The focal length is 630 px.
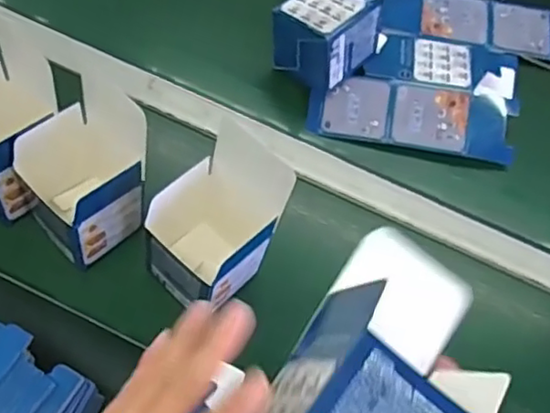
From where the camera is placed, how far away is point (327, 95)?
732mm

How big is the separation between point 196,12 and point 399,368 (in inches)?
32.99

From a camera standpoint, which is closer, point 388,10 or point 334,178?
point 334,178

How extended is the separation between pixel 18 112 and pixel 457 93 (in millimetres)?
475

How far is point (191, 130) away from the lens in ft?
2.321

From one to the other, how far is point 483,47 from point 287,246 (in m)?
0.360

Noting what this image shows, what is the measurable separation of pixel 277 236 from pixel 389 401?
13.53 inches

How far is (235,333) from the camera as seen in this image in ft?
1.036

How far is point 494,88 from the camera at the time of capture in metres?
0.763

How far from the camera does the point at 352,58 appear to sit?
0.725 metres

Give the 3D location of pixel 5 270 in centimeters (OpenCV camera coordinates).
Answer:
(-27.2, 6.5, 60.3)

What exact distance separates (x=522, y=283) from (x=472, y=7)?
0.347m

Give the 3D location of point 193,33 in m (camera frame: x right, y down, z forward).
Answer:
(-0.139, -0.282, 1.048)

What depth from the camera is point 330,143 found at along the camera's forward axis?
720 millimetres

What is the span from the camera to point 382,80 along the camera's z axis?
2.443 feet

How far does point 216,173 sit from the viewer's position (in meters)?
0.566

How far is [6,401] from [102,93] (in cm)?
34.7

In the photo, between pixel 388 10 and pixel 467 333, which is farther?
pixel 388 10

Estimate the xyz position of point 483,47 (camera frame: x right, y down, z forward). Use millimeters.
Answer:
(245, -186, 794)

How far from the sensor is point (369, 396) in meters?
0.310
